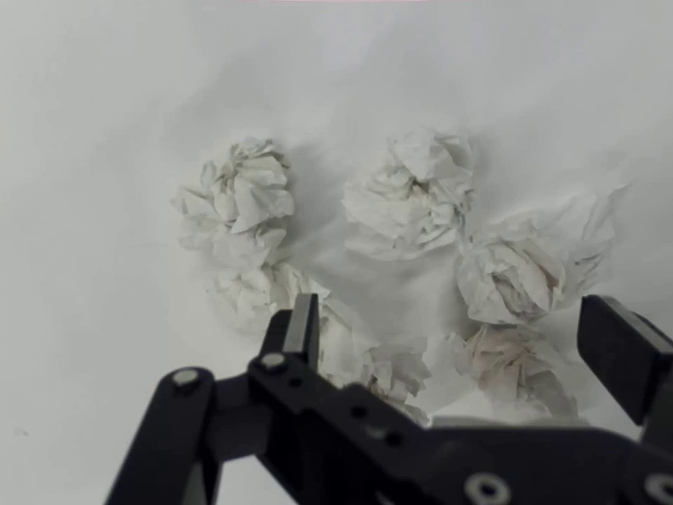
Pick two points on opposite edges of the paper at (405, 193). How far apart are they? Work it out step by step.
Real span ≈ 4.5 cm
Opposite edges: (344, 191), (471, 196)
Span in pixels = √((471 - 344)² + (196 - 191)²) = 127 px
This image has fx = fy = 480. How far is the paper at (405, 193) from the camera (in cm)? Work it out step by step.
Distance = focal length · real span / span in pixels = 480 · 4.5 / 127 = 17.0 cm
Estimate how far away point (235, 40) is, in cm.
17.4
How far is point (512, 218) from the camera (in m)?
0.20
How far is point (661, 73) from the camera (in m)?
0.18
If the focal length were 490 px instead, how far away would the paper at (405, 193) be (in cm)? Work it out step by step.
Distance = focal length · real span / span in pixels = 490 · 4.5 / 127 = 17.4 cm
